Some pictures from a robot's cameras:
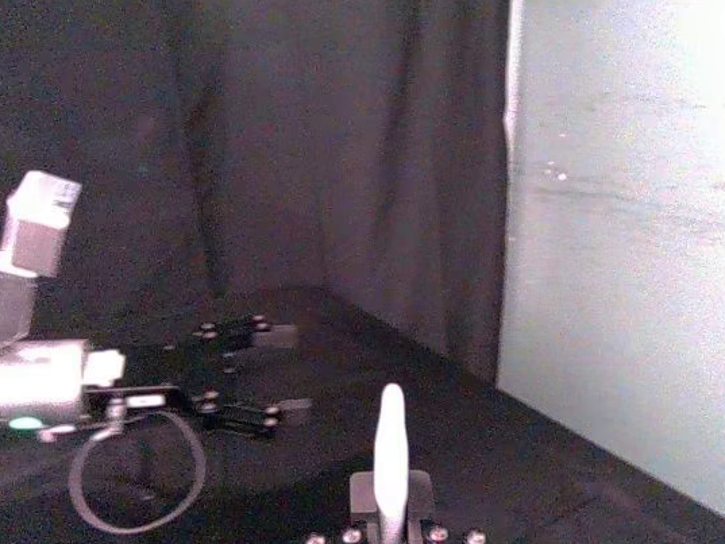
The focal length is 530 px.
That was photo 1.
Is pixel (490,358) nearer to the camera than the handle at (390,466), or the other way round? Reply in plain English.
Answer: Of the handle at (390,466) and pixel (490,358), the one in front from the camera's view is the handle at (390,466).
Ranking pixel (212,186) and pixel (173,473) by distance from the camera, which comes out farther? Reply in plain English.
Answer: Of the pair pixel (212,186) and pixel (173,473), the one farther out is pixel (212,186).
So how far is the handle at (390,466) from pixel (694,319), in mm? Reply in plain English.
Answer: From the handle at (390,466) to pixel (694,319) it is 679 mm.
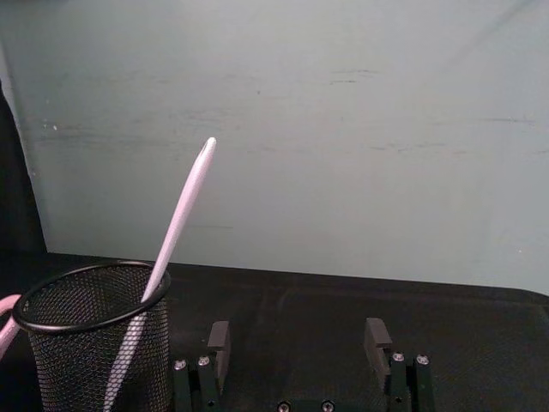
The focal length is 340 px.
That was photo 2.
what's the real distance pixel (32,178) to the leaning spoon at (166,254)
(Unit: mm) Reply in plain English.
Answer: The segment joining pixel (32,178) and the leaning spoon at (166,254) has a length of 840 mm.
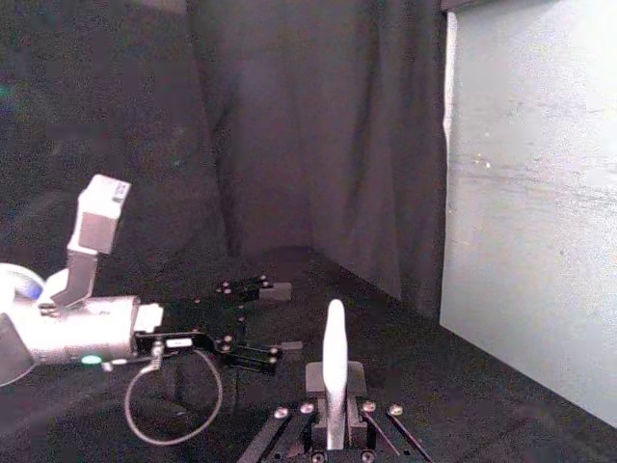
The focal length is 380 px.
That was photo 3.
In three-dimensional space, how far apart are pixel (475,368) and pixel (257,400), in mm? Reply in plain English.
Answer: distance from pixel (475,368) to pixel (257,400) is roughly 258 mm
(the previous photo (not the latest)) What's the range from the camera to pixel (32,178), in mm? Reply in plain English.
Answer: Seen from the camera, pixel (32,178) lies at a depth of 857 mm.
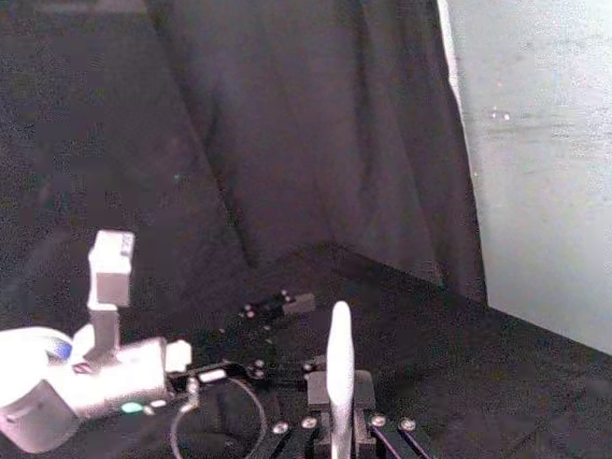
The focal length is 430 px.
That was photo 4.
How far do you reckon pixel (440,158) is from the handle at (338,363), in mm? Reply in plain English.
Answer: The distance separating pixel (440,158) and the handle at (338,363) is roughly 780 mm.
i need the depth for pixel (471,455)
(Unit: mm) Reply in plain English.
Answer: Pixel (471,455) has a depth from the camera of 374 mm.
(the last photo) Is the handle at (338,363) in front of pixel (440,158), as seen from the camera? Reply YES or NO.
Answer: YES
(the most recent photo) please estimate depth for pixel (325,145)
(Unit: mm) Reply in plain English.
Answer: The camera's distance to pixel (325,145) comes out to 858 mm.
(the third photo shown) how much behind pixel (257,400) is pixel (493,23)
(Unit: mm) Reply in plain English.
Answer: The front-to-back separation from pixel (257,400) back to pixel (493,23) is 273 mm.
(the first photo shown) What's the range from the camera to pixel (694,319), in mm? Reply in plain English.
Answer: Looking through the camera, pixel (694,319) is about 681 mm away.
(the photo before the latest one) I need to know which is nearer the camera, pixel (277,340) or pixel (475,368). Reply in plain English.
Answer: Depth-wise, of pixel (277,340) and pixel (475,368), the nearer is pixel (475,368).
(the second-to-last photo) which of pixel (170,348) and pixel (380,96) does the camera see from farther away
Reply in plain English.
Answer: Of the pair pixel (170,348) and pixel (380,96), the one farther out is pixel (380,96).
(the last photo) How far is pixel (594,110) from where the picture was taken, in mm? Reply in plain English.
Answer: Seen from the camera, pixel (594,110) lies at a depth of 632 mm.
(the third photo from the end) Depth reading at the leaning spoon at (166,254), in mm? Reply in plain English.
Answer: The camera's distance to the leaning spoon at (166,254) comes out to 228 mm.
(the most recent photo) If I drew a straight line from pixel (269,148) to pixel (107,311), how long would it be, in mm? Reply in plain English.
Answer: Straight-line distance, pixel (269,148) to pixel (107,311): 574 mm.
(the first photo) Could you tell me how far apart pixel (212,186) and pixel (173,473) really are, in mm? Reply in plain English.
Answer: The 3D distance between pixel (212,186) and pixel (173,473) comes to 475 mm.
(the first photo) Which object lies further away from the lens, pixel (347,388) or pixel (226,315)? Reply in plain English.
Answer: Of pixel (347,388) and pixel (226,315), the more remote from the camera is pixel (226,315).
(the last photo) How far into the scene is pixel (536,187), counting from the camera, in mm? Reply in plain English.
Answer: In camera coordinates, pixel (536,187) has a depth of 766 mm.
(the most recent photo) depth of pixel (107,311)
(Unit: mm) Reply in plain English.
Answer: The depth of pixel (107,311) is 311 mm.
